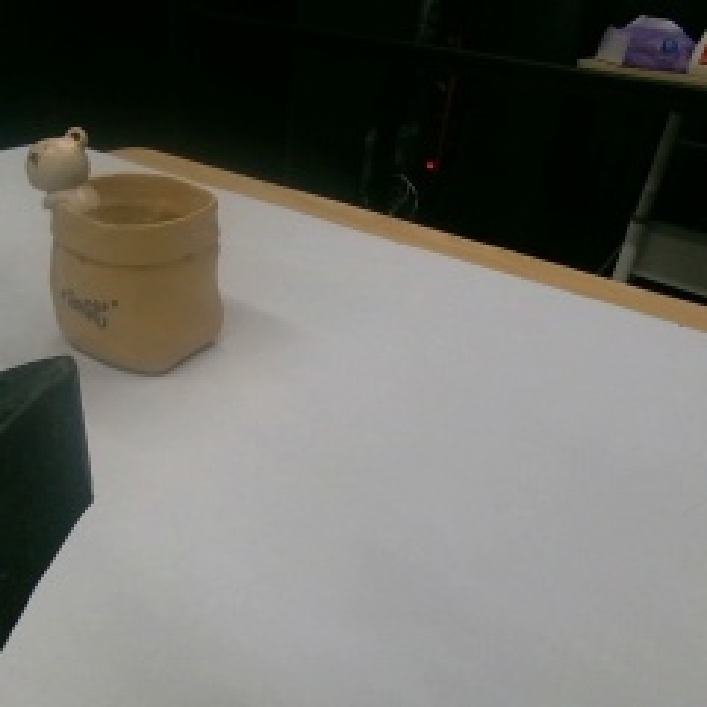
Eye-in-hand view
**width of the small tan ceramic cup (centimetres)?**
The small tan ceramic cup measures 7.6 centimeters across.

